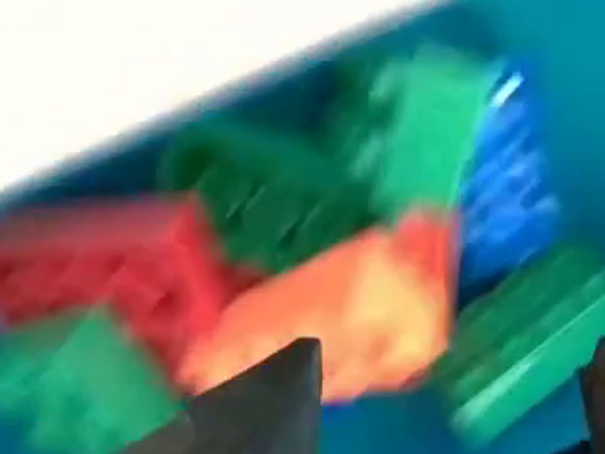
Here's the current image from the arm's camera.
Query: Who is nearer to the camera, the spot at pixel (234,259) or the spot at pixel (264,371)?
Result: spot at pixel (264,371)
Query: Q: distance between the spot at pixel (234,259) and the spot at pixel (152,346)? Measure in mm. Digits only.
Result: 34
Query: Report the depth value at the spot at pixel (152,346). Measure in mm. Digits only.
Result: 175
Query: Camera distance of the spot at pixel (188,63)? Measure in mm. Digits only.
Result: 184
Query: Is it more than 400 millimeters from the camera to the spot at pixel (10,61)? Write 1 for yes and 0 for no.
Result: 0
Query: Please tell me the depth of the spot at pixel (10,114) as seen from the camera. Measure in mm. Digits only.
Result: 187
